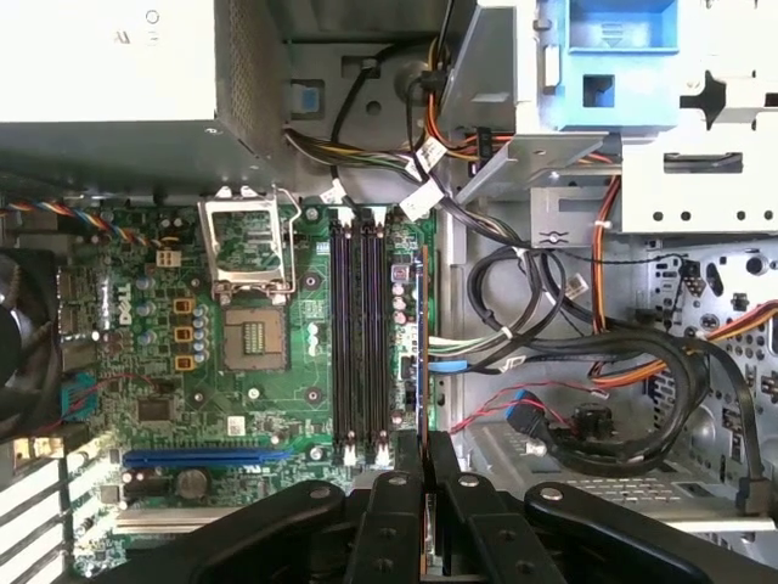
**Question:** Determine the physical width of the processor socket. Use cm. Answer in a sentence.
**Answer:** In reality, the processor socket is 4.0 centimeters wide.

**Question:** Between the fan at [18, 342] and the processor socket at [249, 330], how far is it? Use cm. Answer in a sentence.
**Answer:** The processor socket and the fan sit about 12.1 centimeters from each other.

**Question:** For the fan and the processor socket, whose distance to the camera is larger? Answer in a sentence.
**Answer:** Seen from the camera, of the fan and the processor socket the further one is the processor socket.

